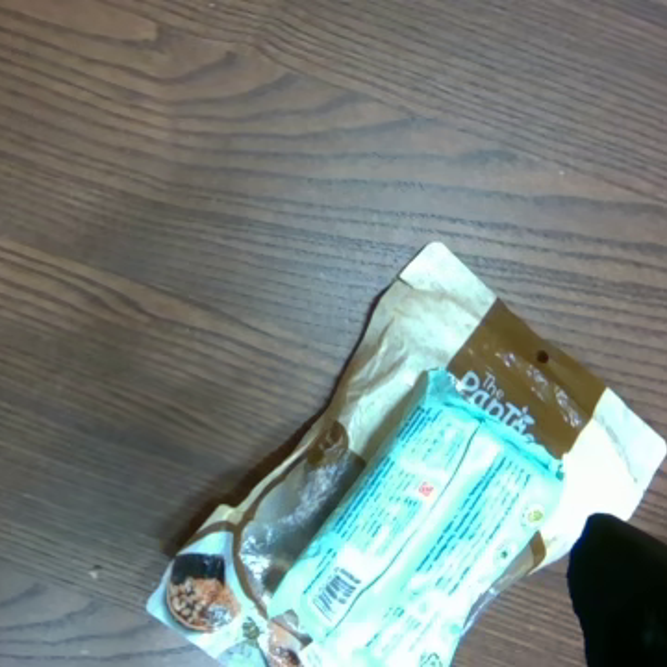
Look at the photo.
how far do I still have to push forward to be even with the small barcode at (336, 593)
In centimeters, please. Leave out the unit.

11.0

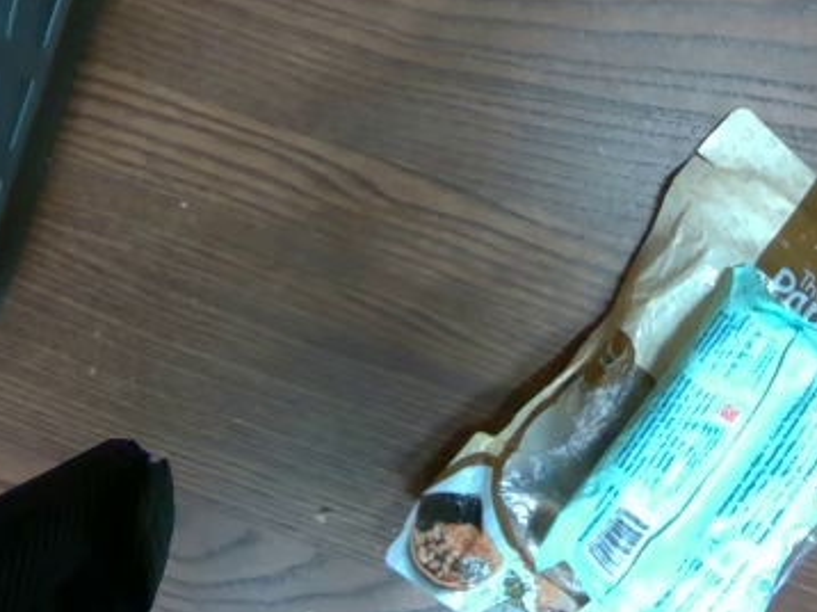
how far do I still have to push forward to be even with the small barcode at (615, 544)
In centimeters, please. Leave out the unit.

11.0

